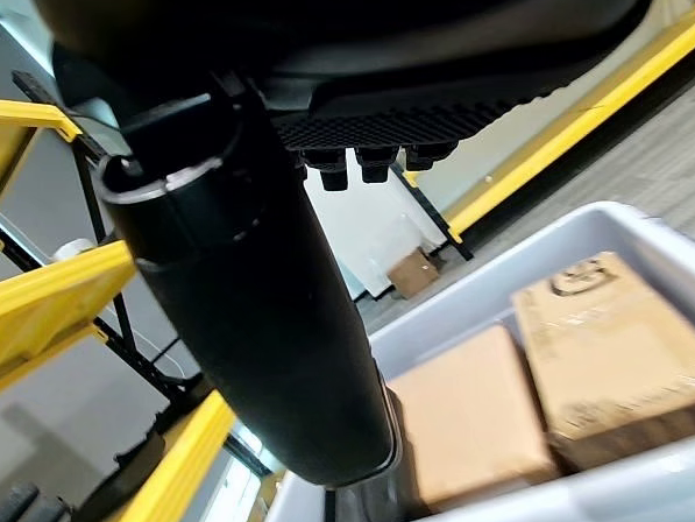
How far into the scene is pixel (x=505, y=23), counting from the camera? Tell me briefly. 5.1 cm or so.
In three-dimensional space, how far apart are pixel (x=520, y=43) and pixel (x=562, y=6)? Tell me briefly. 0.7 cm or so.
depth from camera for pixel (x=562, y=6)
Answer in a sentence. Pixel (x=562, y=6) sits about 5.2 cm away.
Pixel (x=449, y=138) — depth? Tell me briefly. Maybe 7.8 cm.
I need to know: is pixel (x=676, y=417) nearer the camera than pixel (x=520, y=43) is? Answer yes or no. No.
Of pixel (x=667, y=160) and pixel (x=224, y=359), which sits deeper in the scene? Answer in a sentence. I'd go with pixel (x=667, y=160).
What's the spatial distance between pixel (x=449, y=138) and pixel (x=505, y=23)? Tell me briefly. About 2.7 cm, straight-line.
In three-dimensional space, how far apart are pixel (x=667, y=160) and pixel (x=224, y=359)? Tell me briefly. Approximately 170.9 cm.
